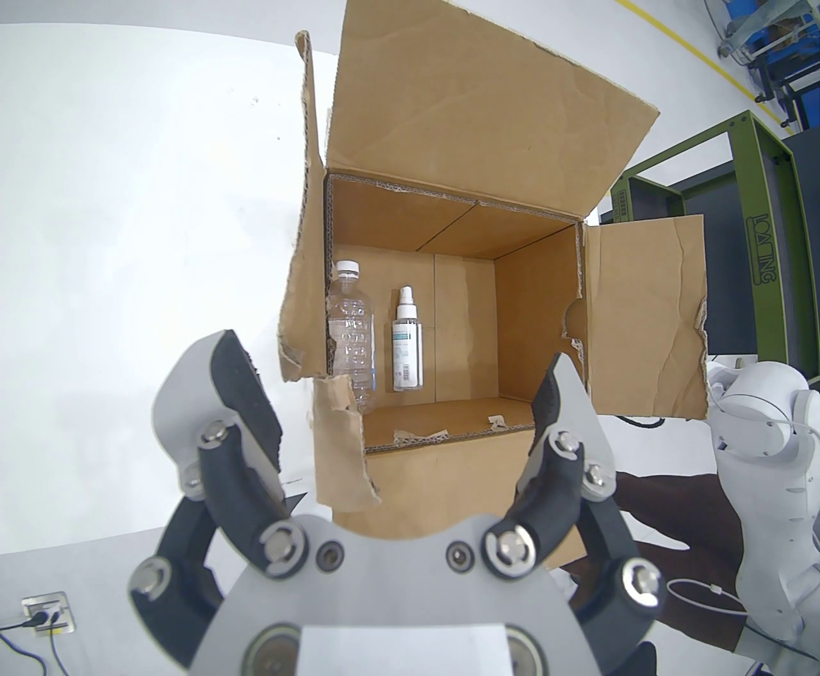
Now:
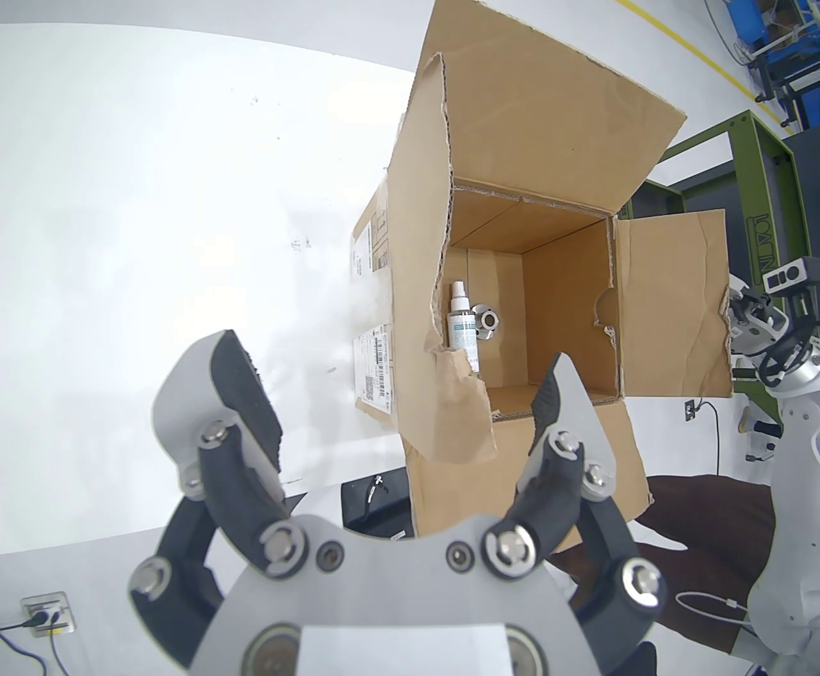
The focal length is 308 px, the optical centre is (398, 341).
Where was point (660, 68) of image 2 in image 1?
[659, 68]
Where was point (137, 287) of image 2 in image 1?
[136, 287]
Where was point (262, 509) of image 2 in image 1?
on the gripper
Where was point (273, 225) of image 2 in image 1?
[272, 225]
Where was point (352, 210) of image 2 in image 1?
hidden
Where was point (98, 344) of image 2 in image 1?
[97, 344]
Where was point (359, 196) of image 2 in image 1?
hidden
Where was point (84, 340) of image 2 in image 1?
[83, 340]
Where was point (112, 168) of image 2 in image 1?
[111, 169]
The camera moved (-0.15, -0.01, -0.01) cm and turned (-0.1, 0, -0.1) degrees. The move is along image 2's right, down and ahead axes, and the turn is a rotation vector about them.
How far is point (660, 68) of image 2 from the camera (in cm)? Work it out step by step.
Same point in image 1: (659, 68)
Lens distortion: too large to triangulate
Depth by eye ≈ 195.2 cm
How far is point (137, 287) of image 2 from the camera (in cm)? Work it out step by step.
Same point in image 1: (136, 287)
Lens distortion: too large to triangulate
Depth by eye ≈ 32.3 cm
